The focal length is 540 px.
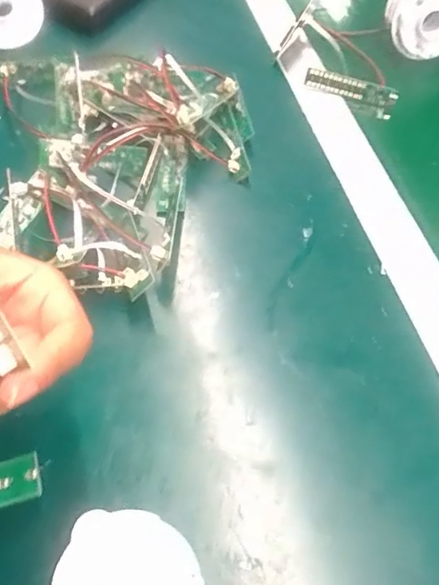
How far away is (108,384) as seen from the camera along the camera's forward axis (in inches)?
14.01

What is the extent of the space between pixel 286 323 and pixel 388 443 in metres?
0.099

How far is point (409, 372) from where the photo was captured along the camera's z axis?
35.2cm

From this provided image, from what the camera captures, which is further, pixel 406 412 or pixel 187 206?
pixel 187 206

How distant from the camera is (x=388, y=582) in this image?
300mm

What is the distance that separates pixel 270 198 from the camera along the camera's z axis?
429 mm

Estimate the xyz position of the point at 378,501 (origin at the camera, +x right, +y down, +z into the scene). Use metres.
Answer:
(0.092, 0.120, 0.320)

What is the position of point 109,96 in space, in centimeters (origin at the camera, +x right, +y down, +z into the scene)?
(-9.6, -17.1, 46.2)

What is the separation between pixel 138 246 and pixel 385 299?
17.8 cm

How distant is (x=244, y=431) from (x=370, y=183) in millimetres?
251

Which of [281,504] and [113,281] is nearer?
[281,504]

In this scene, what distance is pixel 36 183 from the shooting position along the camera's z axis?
418 millimetres

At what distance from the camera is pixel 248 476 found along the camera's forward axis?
32.8 centimetres

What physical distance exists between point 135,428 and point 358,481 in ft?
0.451

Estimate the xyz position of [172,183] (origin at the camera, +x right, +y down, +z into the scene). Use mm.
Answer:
(-37, -87, 423)

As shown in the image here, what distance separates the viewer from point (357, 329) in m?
0.374

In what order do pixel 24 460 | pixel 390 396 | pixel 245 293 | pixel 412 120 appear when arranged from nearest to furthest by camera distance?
pixel 24 460 → pixel 390 396 → pixel 245 293 → pixel 412 120

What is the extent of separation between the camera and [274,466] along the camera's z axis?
33.1 cm

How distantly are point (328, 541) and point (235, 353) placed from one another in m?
0.123

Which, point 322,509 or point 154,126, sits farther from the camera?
point 154,126

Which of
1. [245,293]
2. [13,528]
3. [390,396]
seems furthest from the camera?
[245,293]

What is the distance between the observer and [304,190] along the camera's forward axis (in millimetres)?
430

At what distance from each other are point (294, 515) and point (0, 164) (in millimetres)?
344
